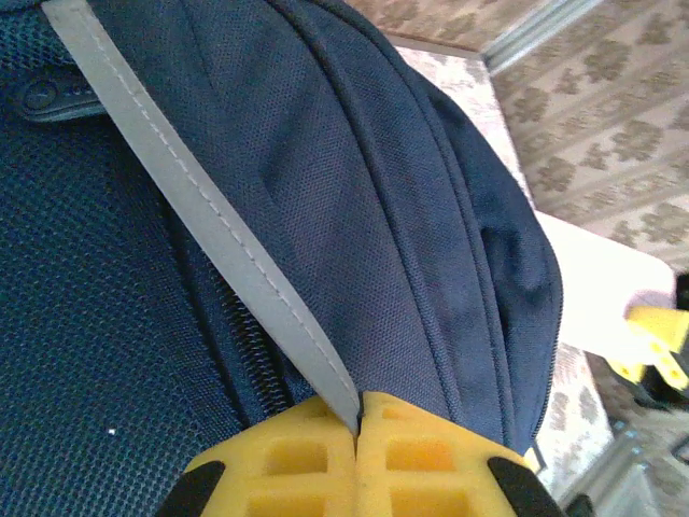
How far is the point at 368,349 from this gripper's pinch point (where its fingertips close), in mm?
21

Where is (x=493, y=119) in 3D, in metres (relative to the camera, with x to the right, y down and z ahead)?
(0.258, -0.248, 0.740)

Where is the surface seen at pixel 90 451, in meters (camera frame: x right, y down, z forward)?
(-0.057, 0.043, 0.092)

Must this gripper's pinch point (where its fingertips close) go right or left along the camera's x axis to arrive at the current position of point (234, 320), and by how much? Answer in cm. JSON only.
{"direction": "left", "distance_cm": 2.9}

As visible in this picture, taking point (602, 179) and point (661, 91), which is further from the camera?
point (602, 179)

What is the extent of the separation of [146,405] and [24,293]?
0.037 m

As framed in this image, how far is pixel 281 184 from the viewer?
0.362 ft

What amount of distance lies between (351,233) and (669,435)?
2.812ft

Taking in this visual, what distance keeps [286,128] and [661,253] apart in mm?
762

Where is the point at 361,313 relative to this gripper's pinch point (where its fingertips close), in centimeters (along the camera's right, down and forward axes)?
(0.2, -2.0, 2.0)

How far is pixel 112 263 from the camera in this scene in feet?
0.321

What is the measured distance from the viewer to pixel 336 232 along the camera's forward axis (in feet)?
0.380

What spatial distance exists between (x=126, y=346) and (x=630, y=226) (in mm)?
801

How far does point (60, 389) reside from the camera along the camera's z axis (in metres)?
0.092

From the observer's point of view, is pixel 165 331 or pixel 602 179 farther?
pixel 602 179

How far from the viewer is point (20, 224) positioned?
0.092 meters

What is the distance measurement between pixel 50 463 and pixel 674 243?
0.811m

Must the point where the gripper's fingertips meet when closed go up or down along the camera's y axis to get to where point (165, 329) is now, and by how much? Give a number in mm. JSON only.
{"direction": "up", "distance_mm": 18}

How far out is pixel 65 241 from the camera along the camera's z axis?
0.095 m

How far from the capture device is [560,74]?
0.741m

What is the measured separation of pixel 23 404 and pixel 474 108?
74.2 cm

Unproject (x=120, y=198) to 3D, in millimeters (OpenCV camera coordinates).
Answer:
(-54, -14, 99)

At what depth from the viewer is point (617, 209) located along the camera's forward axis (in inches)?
27.85

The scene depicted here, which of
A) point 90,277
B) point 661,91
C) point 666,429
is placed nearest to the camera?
point 90,277

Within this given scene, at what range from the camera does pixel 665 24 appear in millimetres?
616

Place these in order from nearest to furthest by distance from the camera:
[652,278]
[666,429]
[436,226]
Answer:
[436,226] < [652,278] < [666,429]

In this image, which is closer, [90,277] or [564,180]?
[90,277]
